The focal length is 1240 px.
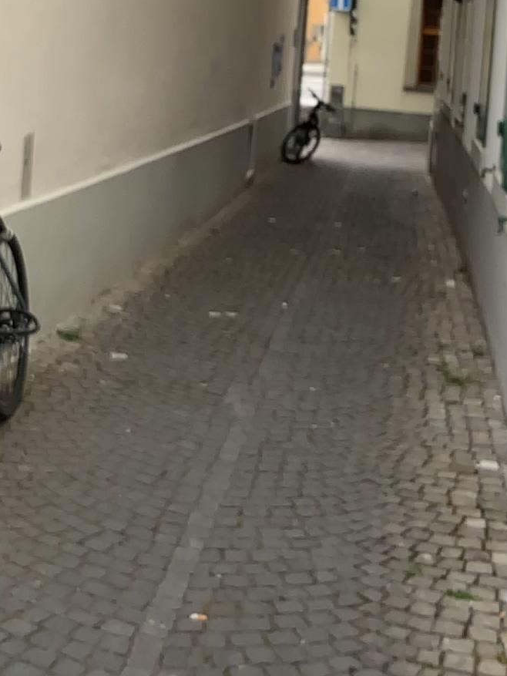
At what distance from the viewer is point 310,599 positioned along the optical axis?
11.2ft

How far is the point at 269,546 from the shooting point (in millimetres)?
3747

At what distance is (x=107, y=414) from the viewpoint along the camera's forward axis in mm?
4814

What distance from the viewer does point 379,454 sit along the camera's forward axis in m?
4.58

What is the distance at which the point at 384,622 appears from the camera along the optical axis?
330 cm

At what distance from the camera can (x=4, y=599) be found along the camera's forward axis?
10.6 feet
